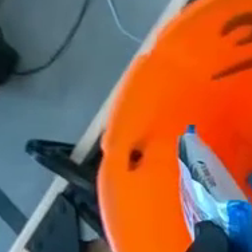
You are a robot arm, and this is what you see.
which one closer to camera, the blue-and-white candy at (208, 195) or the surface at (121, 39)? blue-and-white candy at (208, 195)
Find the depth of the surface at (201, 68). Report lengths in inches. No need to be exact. 10
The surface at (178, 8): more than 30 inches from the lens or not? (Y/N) N
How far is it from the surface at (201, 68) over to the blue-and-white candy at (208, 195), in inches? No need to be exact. 6
